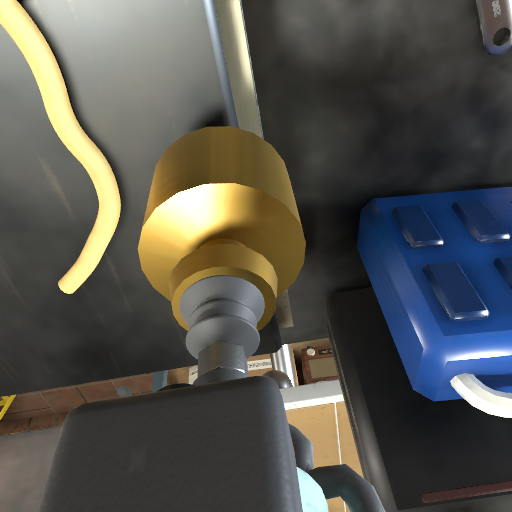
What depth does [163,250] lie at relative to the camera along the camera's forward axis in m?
0.149

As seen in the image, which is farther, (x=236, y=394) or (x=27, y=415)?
(x=27, y=415)

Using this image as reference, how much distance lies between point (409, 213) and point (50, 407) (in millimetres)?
2251

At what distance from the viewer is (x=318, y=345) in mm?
1727

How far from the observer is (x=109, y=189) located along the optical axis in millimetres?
210

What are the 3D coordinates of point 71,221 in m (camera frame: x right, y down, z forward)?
(-0.092, -0.017, 0.231)

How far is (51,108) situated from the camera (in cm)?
18.5

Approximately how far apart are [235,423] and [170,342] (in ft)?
0.789

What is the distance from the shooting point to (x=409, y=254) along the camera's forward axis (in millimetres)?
324

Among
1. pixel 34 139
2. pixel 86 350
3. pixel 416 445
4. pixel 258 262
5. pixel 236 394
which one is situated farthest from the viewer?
pixel 416 445

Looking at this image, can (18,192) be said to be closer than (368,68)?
Yes

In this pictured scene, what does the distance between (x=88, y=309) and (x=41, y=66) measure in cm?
14.1

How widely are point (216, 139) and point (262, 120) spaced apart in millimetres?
193

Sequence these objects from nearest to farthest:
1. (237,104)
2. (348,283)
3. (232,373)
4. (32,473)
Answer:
1. (232,373)
2. (237,104)
3. (348,283)
4. (32,473)

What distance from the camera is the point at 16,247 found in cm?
23.8

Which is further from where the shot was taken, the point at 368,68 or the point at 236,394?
the point at 368,68

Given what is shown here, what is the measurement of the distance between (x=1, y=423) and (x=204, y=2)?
8.301 ft

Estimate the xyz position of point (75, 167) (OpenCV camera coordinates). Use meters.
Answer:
(-0.083, -0.041, 0.212)

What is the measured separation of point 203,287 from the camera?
0.418 ft

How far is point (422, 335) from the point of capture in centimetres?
27.7

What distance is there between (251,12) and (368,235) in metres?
0.184

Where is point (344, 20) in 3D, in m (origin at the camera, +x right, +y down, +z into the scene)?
(0.058, -0.156, 0.304)

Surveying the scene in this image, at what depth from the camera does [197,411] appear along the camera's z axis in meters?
0.062
